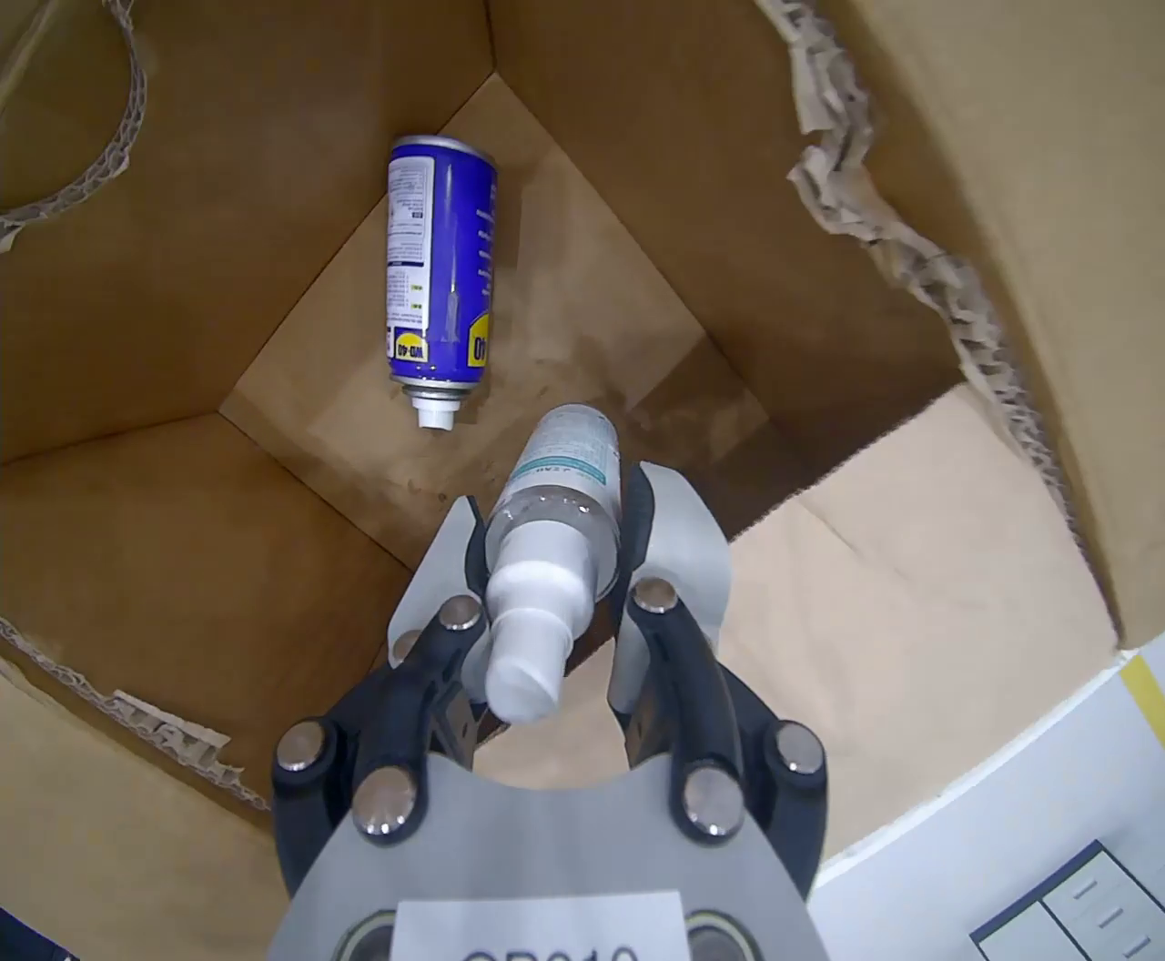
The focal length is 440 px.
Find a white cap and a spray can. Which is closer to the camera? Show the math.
White cap: at (540, 591), depth ≈ 10.0 cm
Spray can: at (442, 185), depth ≈ 17.7 cm
Comparison: 10.0 < 17.7
Closer: white cap
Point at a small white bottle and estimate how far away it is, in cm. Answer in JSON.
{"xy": [552, 535], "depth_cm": 10.5}
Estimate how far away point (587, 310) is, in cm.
23.6
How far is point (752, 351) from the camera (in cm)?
21.0
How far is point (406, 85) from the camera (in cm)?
15.8
